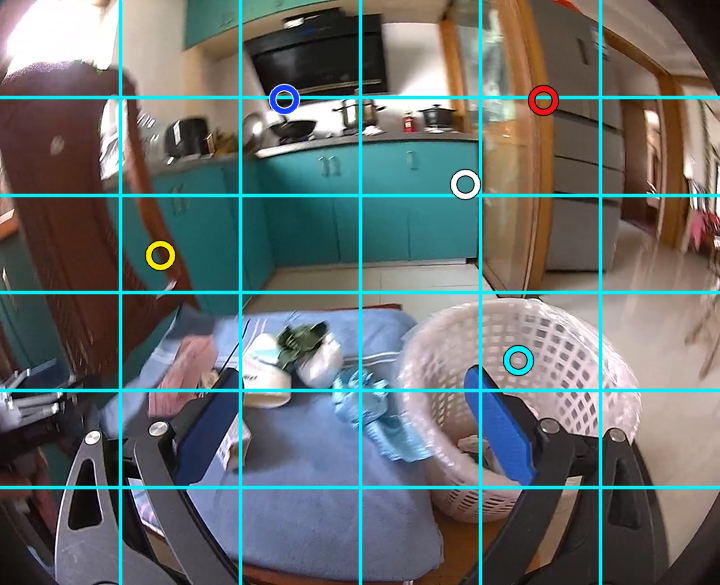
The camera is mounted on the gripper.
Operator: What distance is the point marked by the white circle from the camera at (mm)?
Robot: 1391 millimeters
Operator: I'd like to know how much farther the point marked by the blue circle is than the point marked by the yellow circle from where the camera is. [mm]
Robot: 1150 millimeters
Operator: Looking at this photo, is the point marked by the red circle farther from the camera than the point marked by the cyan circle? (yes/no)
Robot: Yes
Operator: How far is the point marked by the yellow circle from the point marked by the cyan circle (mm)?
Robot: 644 millimeters
